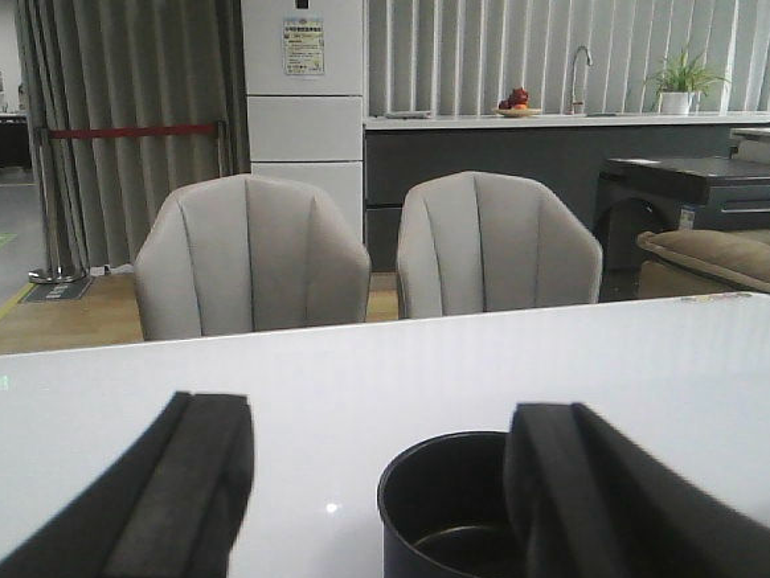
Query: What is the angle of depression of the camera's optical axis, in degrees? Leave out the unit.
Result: 17
